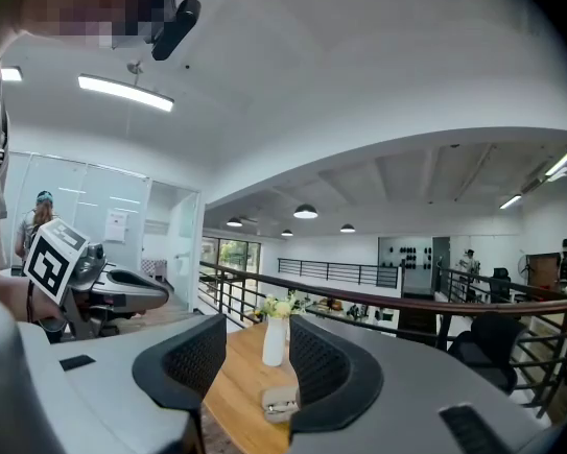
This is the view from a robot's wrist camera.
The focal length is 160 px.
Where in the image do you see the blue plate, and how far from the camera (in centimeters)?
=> blue plate not found
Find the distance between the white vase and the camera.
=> approx. 59 cm
